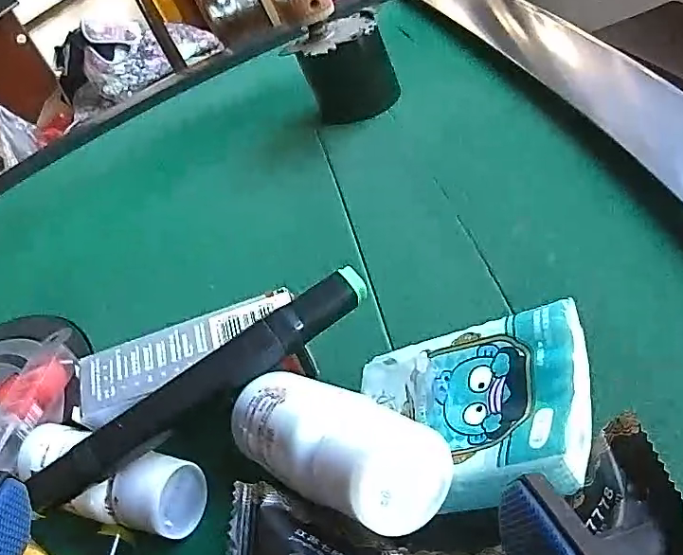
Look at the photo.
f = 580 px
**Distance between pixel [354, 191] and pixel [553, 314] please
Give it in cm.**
~17.7 centimeters

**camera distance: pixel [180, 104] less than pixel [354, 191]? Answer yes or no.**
no

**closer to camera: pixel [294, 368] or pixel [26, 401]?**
pixel [294, 368]

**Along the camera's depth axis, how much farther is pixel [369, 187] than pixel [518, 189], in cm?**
~4.5 centimeters

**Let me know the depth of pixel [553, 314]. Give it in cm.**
~16.1 centimeters

